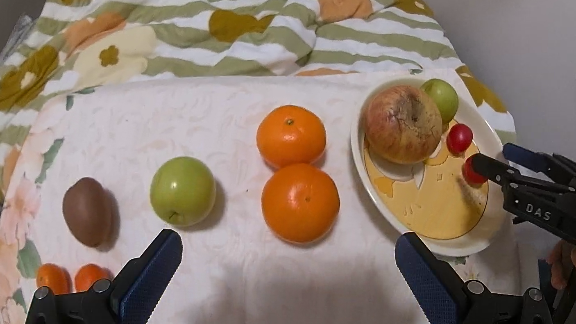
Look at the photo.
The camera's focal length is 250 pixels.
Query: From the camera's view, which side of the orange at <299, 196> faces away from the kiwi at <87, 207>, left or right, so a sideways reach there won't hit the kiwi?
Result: right
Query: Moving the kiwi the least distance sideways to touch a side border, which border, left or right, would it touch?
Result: left
